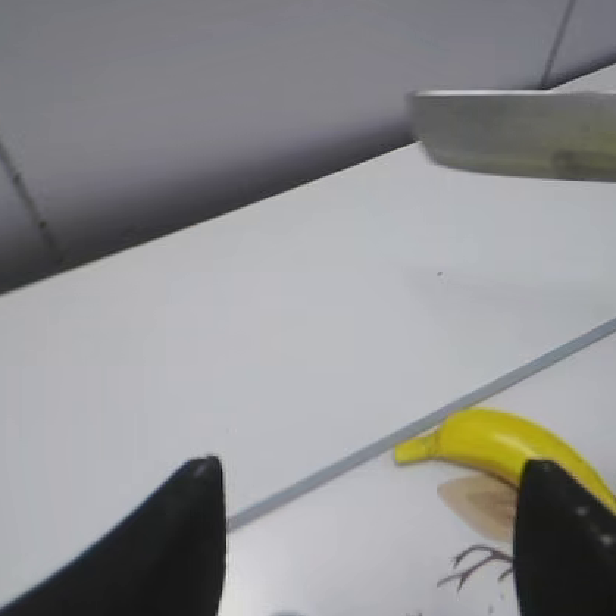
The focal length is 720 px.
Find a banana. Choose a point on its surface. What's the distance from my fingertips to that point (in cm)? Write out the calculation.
Where the fingertips would meet: pixel (371, 515), depth ≈ 12.0 cm
Banana: pixel (482, 438), depth ≈ 37.5 cm
Ahead = object depth - fingertip depth = 37.5 - 12.0 = 25.5 cm
Right of the fingertips ≈ 6.3 cm
Down from the fingertips ≈ 2.9 cm
Straight-line distance = sqrt(ahead^2 + right^2 + down^2) = sqrt(25.5^2 + 6.3^2 + 2.9^2) = 26.4 cm
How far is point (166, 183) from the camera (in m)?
0.465
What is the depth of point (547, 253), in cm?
44.7
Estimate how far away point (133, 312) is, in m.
0.424
